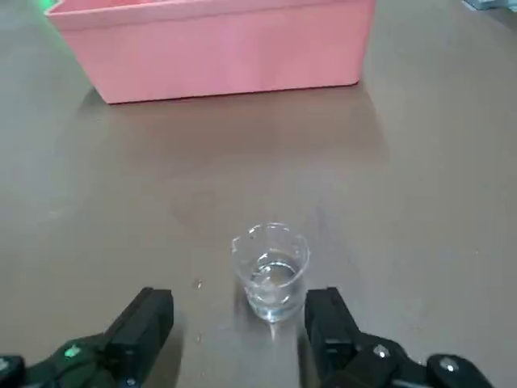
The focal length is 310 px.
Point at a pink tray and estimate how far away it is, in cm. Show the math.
Position in the image: (210, 40)
Edge pixels: (73, 52), (364, 52)
Span in pixels = 364 − 73 = 291 px
True span ≈ 29.8 cm
Depth = focal length × true span ÷ span in pixels = 310 × 29.8 ÷ 291 = 31.7 cm
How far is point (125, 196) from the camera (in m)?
0.26
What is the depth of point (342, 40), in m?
0.30
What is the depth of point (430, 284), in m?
0.18
